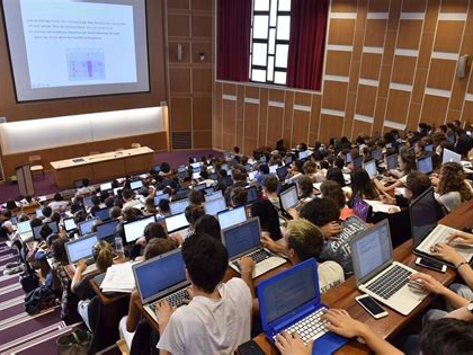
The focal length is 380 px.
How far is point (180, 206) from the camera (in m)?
6.984
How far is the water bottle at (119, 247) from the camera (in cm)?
550.8
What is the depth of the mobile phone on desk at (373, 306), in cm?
235.5
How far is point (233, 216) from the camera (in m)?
4.789
